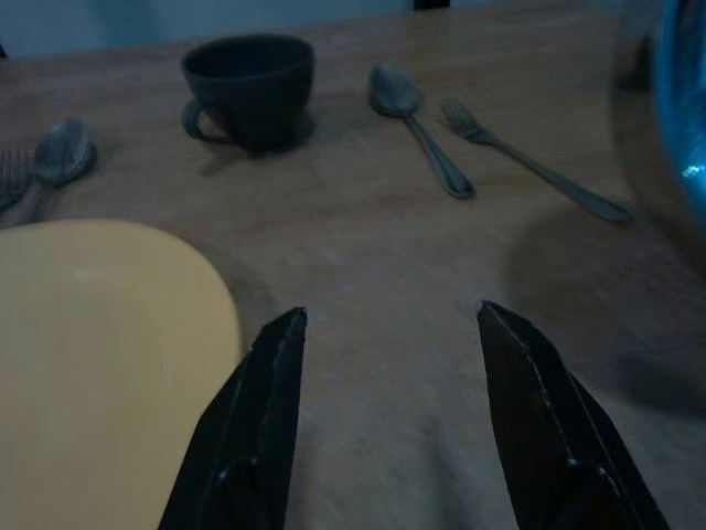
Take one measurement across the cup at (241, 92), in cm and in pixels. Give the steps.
Actual span ≈ 7.8 cm
Edge pixels: (193, 92), (309, 92)
Apparent span = 309 - 193 = 116 px
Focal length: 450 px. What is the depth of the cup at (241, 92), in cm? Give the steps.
Distance from the camera = focal length * actual span / apparent span = 450 * 7.8 / 116 = 30.3 cm
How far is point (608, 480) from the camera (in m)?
0.062
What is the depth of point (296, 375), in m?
0.095
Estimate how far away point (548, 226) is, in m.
0.259
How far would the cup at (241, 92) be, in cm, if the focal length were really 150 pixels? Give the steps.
Distance from the camera = focal length * actual span / apparent span = 150 * 7.8 / 116 = 10.1 cm
